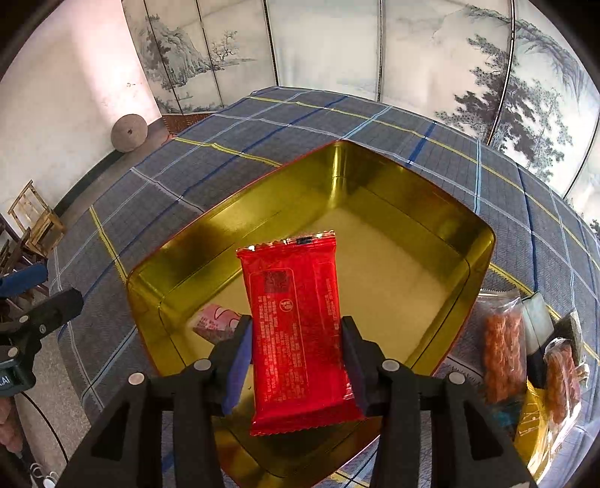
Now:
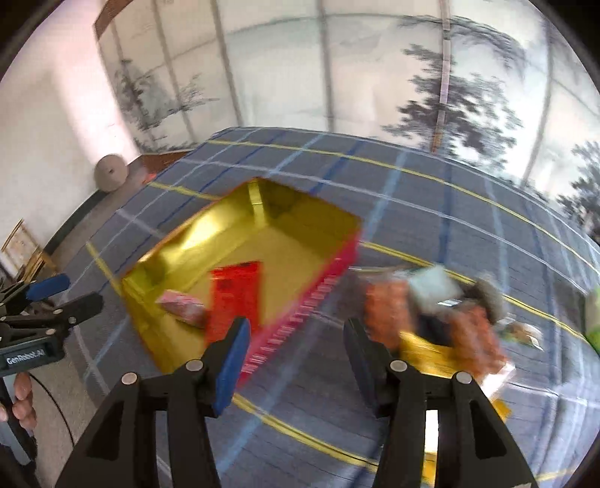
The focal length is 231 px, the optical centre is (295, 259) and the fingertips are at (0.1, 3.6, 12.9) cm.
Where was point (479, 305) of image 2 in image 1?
[571, 346]
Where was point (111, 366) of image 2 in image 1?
[112, 384]
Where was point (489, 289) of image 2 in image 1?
[576, 329]
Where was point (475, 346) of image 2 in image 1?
[565, 391]
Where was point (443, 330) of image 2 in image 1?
[544, 372]
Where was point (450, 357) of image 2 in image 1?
[543, 400]
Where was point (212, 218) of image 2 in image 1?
[272, 189]
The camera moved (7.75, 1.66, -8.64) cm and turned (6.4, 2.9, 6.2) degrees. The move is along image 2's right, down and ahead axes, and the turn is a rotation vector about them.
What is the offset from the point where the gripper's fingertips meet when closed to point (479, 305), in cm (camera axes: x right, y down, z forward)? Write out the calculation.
Same point in image 1: (571, 346)
Lens distortion: too large to triangulate
Depth ≈ 16.7 cm
Right of the camera ≈ 17.8 cm
Down from the camera ≈ 4.4 cm
From the fingertips = (right, down, depth) - fingertips = (17.8, 4.4, 16.7) - (0.1, 3.6, 12.9) = (17.7, 0.8, 3.8) cm
Between the fingers? no
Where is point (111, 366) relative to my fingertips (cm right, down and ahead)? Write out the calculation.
Same point in image 1: (112, 384)
Lens distortion: too large to triangulate
Depth ≈ 19.2 cm
Right of the camera ≈ -22.6 cm
Down from the camera ≈ 13.1 cm
From the fingertips = (right, down, depth) - fingertips = (-22.6, 13.1, 19.2) - (0.1, 3.6, 12.9) = (-22.7, 9.5, 6.3) cm
Between the fingers? no
